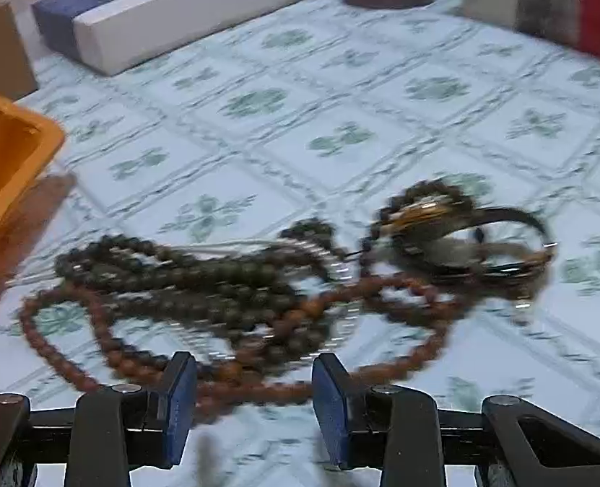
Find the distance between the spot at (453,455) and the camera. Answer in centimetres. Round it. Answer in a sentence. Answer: The depth of the spot at (453,455) is 9cm.
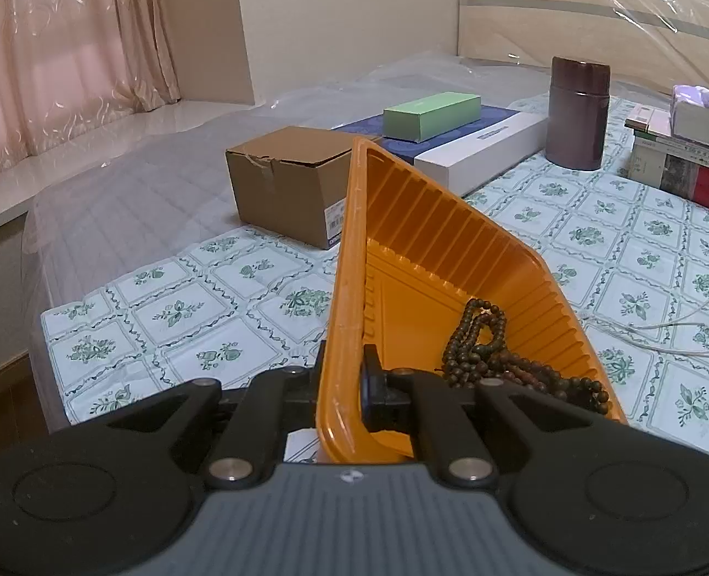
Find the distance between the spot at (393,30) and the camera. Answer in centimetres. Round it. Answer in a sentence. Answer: The depth of the spot at (393,30) is 143cm.
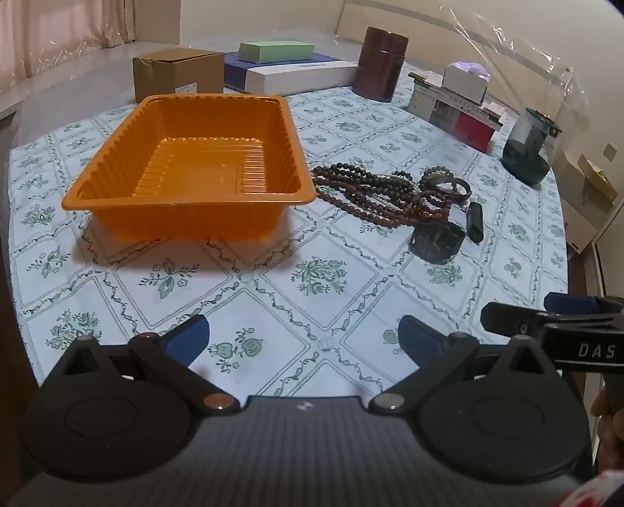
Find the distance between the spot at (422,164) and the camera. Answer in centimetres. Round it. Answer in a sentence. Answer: The depth of the spot at (422,164) is 44cm.
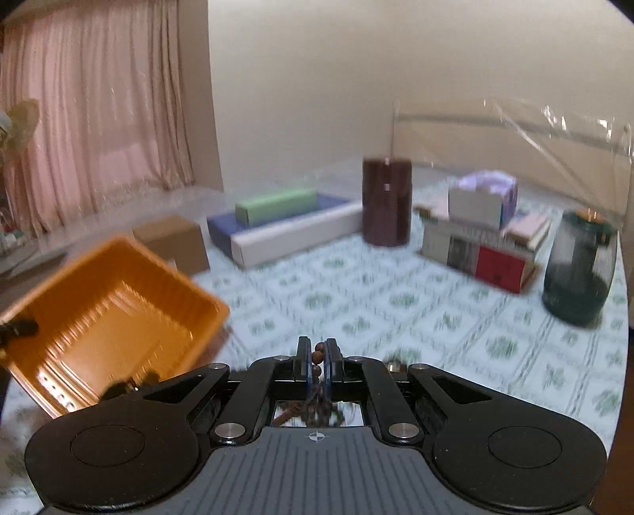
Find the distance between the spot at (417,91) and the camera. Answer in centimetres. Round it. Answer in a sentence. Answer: The depth of the spot at (417,91) is 159cm.
